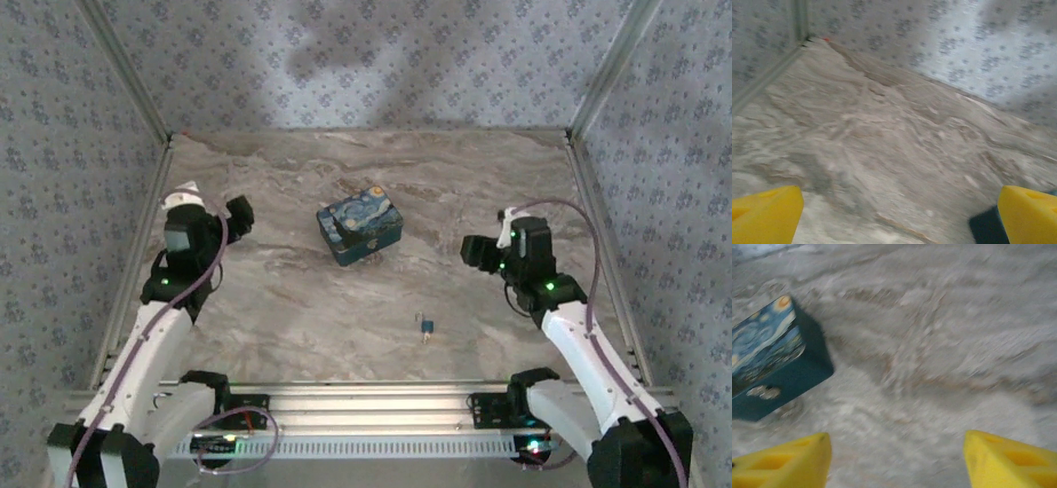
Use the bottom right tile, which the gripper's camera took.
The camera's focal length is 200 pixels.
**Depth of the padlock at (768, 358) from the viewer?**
It's roughly 259 millimetres from the lens.

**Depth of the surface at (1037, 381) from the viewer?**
It's roughly 222 millimetres from the lens.

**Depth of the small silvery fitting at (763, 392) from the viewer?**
It's roughly 265 millimetres from the lens.

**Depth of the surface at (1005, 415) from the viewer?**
It's roughly 219 millimetres from the lens.

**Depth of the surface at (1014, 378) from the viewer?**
It's roughly 231 millimetres from the lens.

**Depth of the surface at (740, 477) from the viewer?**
It's roughly 59 millimetres from the lens.

